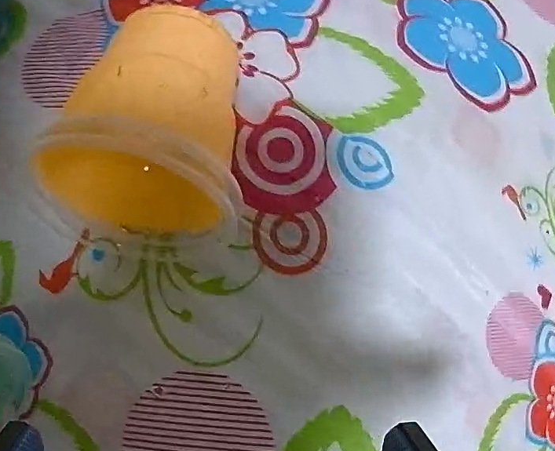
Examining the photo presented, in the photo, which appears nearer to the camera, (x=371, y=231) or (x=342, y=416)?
(x=342, y=416)

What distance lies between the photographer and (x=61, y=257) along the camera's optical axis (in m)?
0.186

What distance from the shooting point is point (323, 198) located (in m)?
0.201

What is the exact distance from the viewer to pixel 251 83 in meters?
0.217

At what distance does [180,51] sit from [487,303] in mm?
156

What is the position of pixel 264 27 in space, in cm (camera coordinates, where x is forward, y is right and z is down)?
(23.0, -0.4, -10.1)

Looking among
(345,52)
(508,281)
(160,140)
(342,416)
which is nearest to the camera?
(160,140)

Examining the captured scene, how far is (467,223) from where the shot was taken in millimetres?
202

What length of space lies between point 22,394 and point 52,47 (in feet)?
0.570

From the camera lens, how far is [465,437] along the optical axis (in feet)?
0.565

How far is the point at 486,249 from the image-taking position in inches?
7.82

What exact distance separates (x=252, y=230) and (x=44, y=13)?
0.571ft

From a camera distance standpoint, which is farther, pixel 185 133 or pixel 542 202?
pixel 542 202

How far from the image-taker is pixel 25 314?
0.579 feet

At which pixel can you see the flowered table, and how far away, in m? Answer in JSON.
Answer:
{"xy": [450, 232], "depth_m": 0.200}

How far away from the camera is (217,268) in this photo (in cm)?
18.8

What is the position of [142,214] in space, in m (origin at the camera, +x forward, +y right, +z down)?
(0.180, -0.051, -0.005)

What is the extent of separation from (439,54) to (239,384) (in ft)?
0.622
